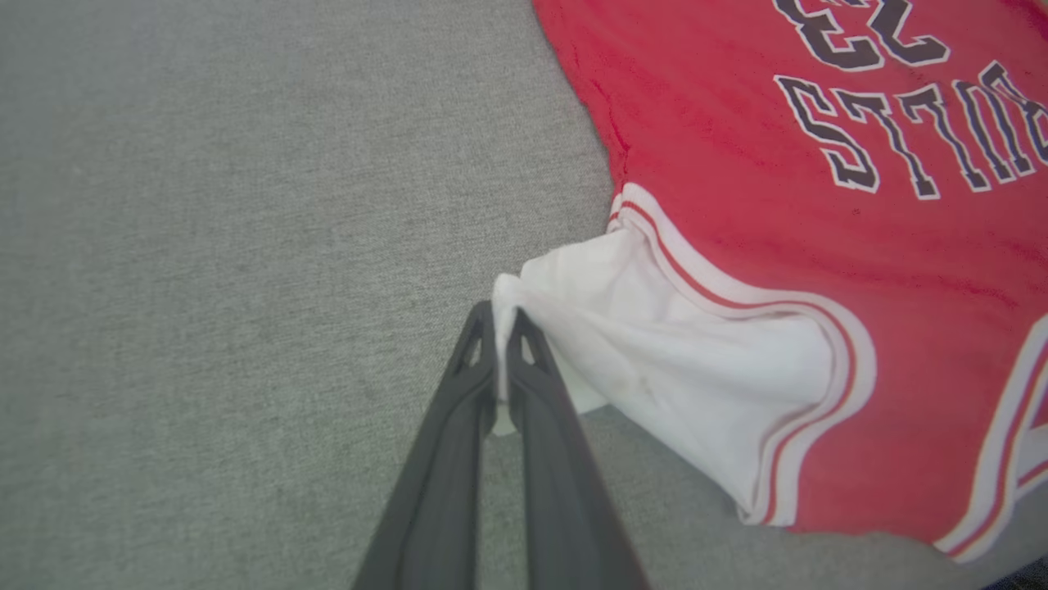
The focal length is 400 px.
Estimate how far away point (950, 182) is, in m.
0.176
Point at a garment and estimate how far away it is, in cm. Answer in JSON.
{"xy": [824, 128], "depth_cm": 18.5}
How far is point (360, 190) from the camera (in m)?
0.166
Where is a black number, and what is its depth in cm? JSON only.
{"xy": [871, 101], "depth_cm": 19.4}
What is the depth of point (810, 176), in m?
0.173
